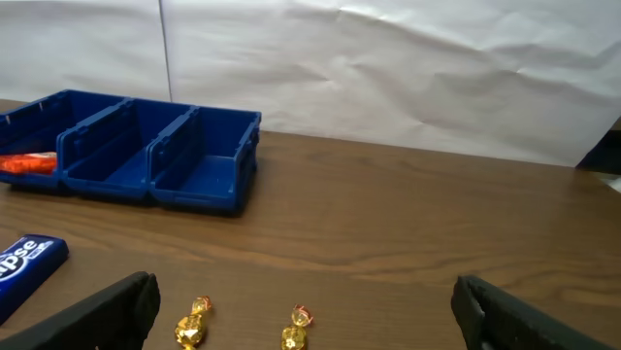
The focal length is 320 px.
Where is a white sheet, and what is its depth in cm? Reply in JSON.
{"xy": [471, 77], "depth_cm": 55.2}
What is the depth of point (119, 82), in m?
0.588
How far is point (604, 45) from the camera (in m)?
0.513
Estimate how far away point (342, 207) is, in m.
0.429
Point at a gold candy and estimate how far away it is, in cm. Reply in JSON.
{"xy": [190, 330], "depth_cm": 24.5}
